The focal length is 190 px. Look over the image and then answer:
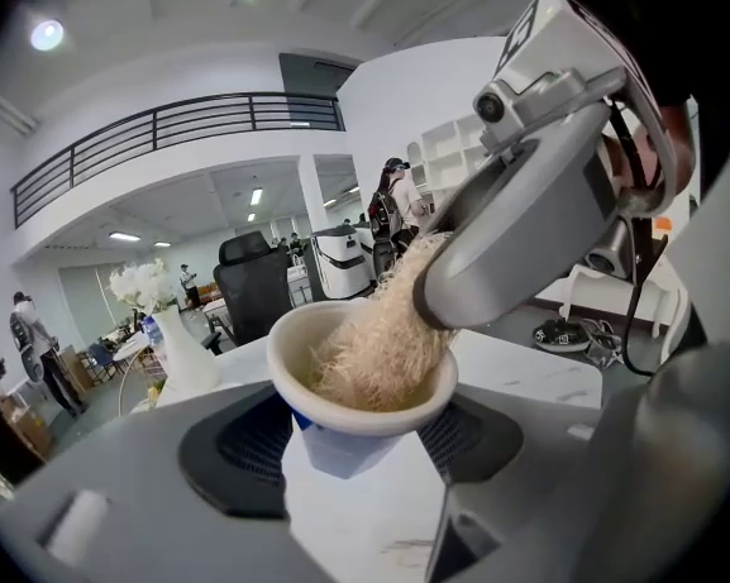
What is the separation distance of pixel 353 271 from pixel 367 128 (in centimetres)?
225.7

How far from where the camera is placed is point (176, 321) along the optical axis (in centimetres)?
28.4

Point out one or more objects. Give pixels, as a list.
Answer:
- cup (327,444)

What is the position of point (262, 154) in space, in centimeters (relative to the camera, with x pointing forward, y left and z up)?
(209.5, 140.9, 192.4)

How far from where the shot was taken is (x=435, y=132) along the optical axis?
5.195ft

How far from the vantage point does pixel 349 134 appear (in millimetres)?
2725

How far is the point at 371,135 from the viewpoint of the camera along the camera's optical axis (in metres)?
2.37

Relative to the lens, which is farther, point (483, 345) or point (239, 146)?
point (239, 146)

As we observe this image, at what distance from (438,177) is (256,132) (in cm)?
253.8

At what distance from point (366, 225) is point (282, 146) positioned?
175.0 cm

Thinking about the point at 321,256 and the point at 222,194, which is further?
the point at 222,194

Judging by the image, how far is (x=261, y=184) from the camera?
3.31 metres

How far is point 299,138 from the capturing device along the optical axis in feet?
7.62

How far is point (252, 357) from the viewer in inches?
17.34

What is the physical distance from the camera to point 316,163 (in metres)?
2.94

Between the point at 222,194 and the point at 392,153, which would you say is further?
the point at 222,194

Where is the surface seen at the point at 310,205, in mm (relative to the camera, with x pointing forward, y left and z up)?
(2700, 826, 1329)

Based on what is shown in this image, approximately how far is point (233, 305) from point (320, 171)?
3.44m
